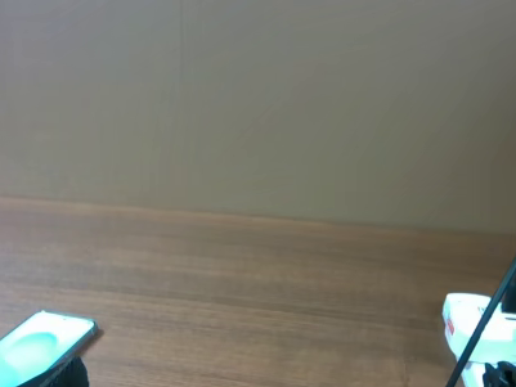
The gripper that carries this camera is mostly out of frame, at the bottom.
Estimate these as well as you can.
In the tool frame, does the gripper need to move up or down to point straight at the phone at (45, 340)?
Down.
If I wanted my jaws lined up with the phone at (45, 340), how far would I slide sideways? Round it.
Left by 0.21 m.
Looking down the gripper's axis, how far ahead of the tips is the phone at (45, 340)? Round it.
0.22 m.
